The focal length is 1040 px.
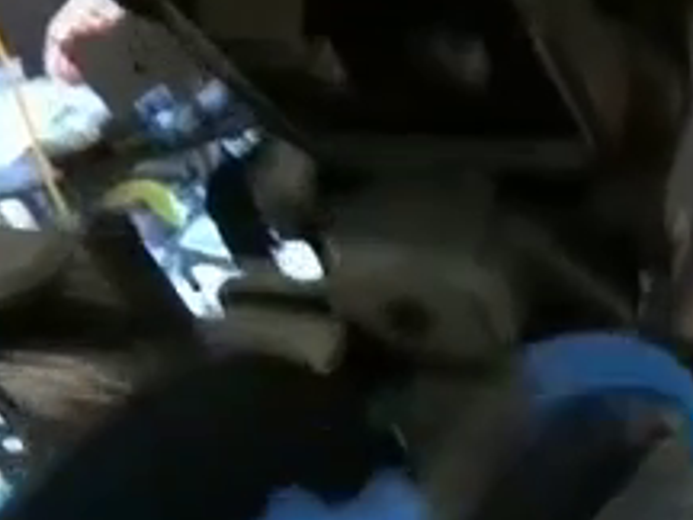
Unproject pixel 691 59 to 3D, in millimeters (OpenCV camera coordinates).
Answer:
(41, -25, 121)

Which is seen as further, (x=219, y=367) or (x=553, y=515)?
(x=219, y=367)

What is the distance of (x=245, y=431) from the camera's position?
13.1 cm

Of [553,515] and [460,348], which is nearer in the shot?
[553,515]

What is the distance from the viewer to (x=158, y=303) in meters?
0.17

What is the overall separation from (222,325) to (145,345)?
26 millimetres

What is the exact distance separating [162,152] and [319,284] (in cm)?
214.4

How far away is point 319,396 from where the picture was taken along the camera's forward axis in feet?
0.43

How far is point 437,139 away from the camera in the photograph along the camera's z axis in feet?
0.42

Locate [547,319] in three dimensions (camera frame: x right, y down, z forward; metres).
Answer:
(0.025, 0.007, 0.131)

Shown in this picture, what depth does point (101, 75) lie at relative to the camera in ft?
8.49

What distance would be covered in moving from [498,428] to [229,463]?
0.04m

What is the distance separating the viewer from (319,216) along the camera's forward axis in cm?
14.4

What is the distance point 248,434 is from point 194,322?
0.143 feet

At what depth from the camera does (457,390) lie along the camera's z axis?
132 millimetres

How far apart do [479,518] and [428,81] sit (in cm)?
4.9

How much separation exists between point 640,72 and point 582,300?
0.03 metres

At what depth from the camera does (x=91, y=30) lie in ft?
8.59

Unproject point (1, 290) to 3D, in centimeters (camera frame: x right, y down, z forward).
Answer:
(-4.7, 0.5, 16.2)

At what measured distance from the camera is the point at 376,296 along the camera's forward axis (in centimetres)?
13.5
